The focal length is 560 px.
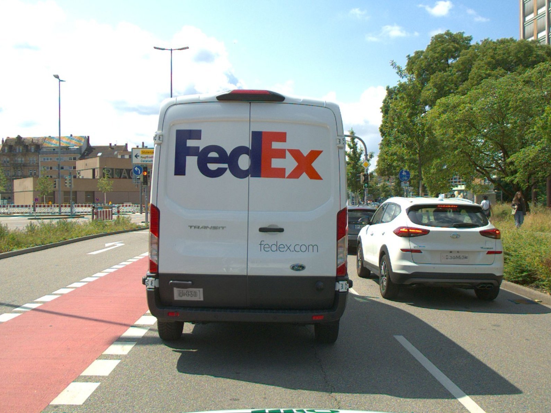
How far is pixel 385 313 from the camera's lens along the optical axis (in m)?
7.98

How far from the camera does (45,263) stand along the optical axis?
13303 mm

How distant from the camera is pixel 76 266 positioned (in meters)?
12.7

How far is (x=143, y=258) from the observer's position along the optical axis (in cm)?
1470

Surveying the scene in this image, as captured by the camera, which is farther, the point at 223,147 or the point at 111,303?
the point at 111,303

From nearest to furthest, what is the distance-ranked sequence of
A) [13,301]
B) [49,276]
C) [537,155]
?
[13,301] → [49,276] → [537,155]

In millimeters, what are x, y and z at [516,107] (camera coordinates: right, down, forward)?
(14166, -5561, 32939)

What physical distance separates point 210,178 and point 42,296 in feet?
16.1

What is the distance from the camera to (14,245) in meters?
15.6

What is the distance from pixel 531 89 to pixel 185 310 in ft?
94.4

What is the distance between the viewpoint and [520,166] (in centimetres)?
2739

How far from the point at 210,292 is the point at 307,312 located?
0.92 metres

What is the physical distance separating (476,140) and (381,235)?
24.2 m

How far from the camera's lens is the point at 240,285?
17.1 ft

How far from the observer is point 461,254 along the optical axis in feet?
28.1

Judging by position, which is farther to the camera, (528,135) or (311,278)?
(528,135)

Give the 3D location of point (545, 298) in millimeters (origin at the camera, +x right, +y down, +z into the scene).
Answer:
(4447, 1451, 9246)

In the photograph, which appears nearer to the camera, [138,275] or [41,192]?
[138,275]

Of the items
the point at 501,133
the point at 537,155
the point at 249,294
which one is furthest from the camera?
the point at 501,133

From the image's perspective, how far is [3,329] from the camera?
6573 millimetres

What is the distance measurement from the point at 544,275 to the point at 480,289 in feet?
3.55

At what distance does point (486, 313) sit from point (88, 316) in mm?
5580

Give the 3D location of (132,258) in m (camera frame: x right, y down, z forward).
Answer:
(-3.80, 1.32, 14.67)
